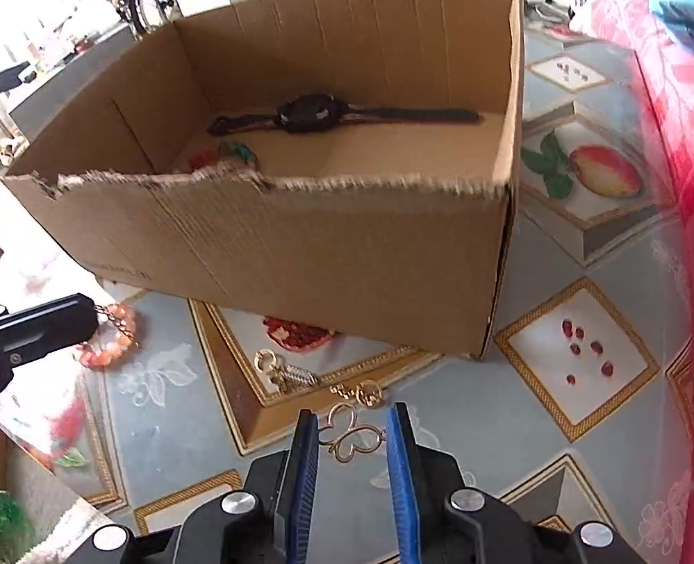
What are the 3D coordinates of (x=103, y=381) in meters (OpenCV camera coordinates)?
(-0.156, 0.061, 0.236)

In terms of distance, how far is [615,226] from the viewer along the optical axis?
0.226 meters

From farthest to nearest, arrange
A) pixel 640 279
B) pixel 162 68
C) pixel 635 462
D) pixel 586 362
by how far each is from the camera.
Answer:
1. pixel 162 68
2. pixel 640 279
3. pixel 586 362
4. pixel 635 462

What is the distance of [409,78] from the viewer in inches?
12.08

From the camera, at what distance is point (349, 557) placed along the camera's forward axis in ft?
0.514

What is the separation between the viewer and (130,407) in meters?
0.221

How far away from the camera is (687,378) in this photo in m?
0.176

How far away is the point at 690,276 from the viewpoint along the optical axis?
216 mm

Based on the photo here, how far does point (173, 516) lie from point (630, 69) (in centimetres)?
54.2

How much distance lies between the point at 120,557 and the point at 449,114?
1.090 ft

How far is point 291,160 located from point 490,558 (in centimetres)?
29.8

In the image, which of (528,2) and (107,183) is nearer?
(107,183)

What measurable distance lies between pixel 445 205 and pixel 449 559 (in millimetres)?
92

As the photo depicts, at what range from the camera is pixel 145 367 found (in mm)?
236

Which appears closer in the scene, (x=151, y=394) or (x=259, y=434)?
(x=259, y=434)

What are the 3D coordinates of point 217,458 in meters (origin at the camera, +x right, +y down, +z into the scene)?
(-0.065, 0.088, 0.194)

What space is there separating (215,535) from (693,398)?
0.807 ft

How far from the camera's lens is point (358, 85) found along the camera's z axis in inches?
12.91

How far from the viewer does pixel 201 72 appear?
358mm

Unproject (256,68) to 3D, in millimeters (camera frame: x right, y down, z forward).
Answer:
(-80, -192, 342)

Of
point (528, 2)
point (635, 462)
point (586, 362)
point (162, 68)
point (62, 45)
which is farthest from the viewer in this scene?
point (528, 2)

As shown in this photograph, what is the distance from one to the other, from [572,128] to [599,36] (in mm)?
355

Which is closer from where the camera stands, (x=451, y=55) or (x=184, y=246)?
(x=184, y=246)
